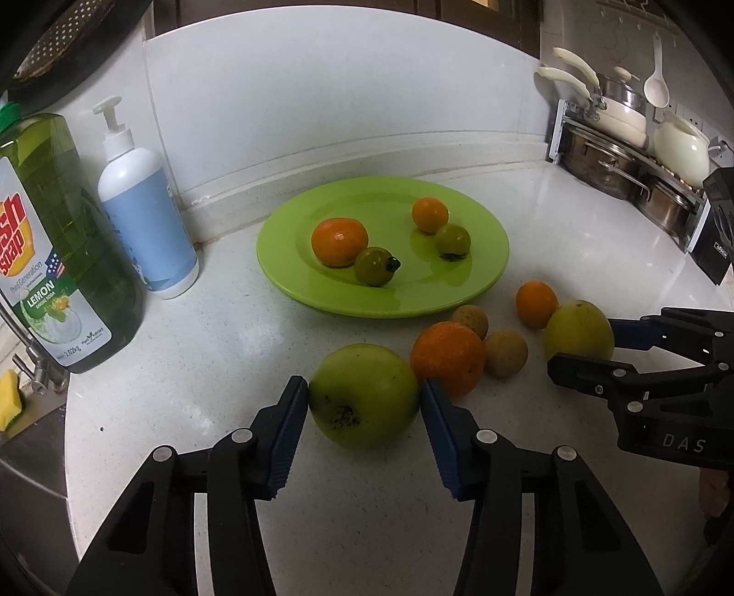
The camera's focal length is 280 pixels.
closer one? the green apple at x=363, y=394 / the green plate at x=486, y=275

the green apple

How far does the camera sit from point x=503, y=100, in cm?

about 35.2 centimetres

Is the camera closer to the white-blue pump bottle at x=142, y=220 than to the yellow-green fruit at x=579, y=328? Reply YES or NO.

NO

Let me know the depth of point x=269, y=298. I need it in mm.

about 208 millimetres

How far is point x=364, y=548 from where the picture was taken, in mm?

about 95 millimetres

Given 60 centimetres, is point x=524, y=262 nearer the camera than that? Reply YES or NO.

YES

